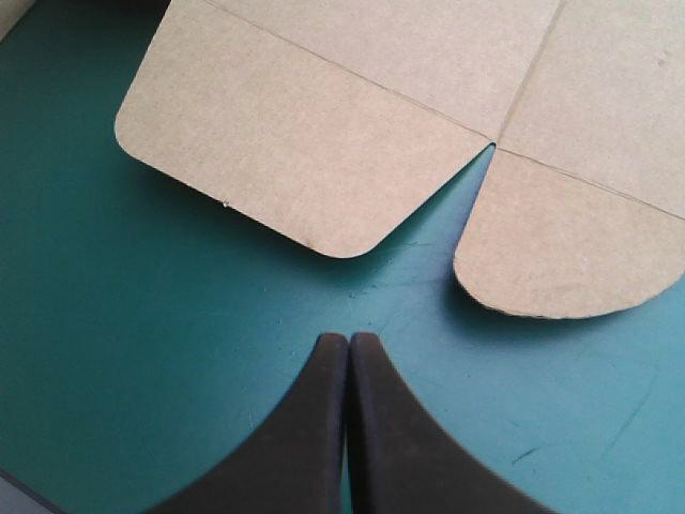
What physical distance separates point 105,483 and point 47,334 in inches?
2.71

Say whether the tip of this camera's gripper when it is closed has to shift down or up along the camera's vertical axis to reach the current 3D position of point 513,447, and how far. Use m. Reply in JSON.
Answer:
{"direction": "down", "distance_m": 0.051}

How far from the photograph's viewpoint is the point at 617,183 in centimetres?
24.4

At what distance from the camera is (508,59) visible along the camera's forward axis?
0.271 meters

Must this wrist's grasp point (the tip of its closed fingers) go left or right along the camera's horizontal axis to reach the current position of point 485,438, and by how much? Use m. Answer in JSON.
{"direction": "right", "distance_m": 0.055}

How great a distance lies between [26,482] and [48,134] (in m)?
0.163

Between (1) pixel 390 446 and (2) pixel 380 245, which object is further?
(2) pixel 380 245

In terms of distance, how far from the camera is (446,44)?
0.274 metres

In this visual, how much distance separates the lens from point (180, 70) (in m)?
0.247

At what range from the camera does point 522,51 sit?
0.272m

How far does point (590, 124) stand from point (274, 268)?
0.540 feet

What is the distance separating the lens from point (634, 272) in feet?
0.702

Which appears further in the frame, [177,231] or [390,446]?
[177,231]

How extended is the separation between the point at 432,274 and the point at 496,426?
0.215 feet

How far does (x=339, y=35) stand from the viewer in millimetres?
271

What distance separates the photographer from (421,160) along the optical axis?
0.243 meters

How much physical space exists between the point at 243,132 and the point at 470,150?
0.106m

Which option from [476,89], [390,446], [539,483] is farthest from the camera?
[476,89]

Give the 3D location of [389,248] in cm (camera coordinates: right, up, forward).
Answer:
(2.2, -0.8, 23.8)

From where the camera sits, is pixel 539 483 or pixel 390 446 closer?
pixel 390 446

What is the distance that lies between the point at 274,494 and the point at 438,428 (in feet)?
0.097

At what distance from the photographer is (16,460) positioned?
214 millimetres

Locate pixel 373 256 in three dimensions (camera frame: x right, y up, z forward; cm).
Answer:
(1.4, -1.1, 23.7)

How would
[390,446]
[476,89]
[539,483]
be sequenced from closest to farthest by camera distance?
[390,446] < [539,483] < [476,89]

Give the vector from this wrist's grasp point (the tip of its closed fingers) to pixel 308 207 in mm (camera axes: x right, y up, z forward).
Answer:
(-15, 43, 99)

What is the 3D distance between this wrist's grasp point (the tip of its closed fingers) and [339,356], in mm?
20

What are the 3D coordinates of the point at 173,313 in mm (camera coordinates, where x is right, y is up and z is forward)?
(-73, -36, 233)
